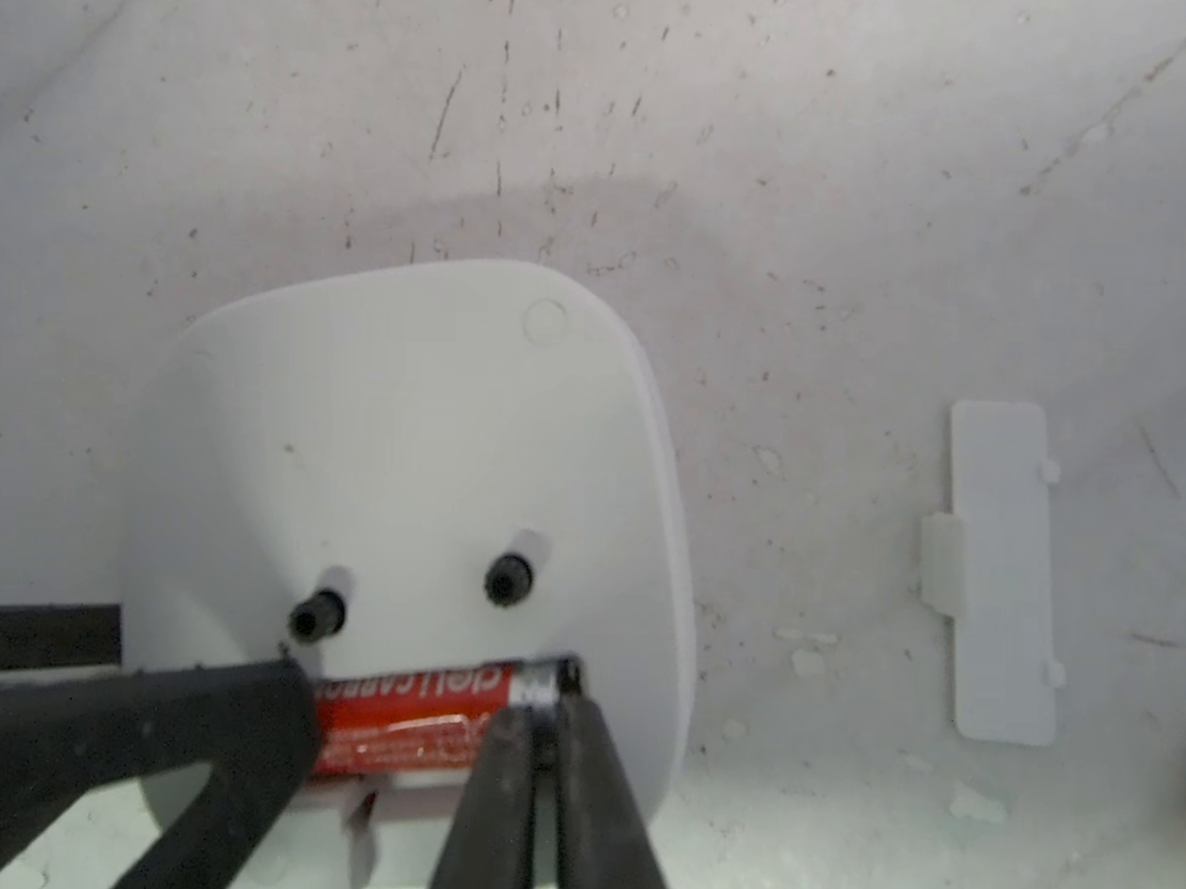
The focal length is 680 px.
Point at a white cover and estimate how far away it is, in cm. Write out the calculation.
Pixel: (1000, 568)
Edges: (919, 575), (1052, 572)
Size in the image = √((1052 − 919)² + (575 − 572)²) = 133 px
Real size ≈ 2.4 cm
Depth = focal length × real size / size in the image = 680 × 2.4 / 133 = 12.3 cm
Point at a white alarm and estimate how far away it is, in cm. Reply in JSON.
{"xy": [401, 441], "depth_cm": 10.7}
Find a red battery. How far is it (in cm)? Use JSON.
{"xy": [413, 723], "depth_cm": 10.1}
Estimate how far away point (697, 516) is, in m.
0.137
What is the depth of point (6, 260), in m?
0.165
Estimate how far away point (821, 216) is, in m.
0.142
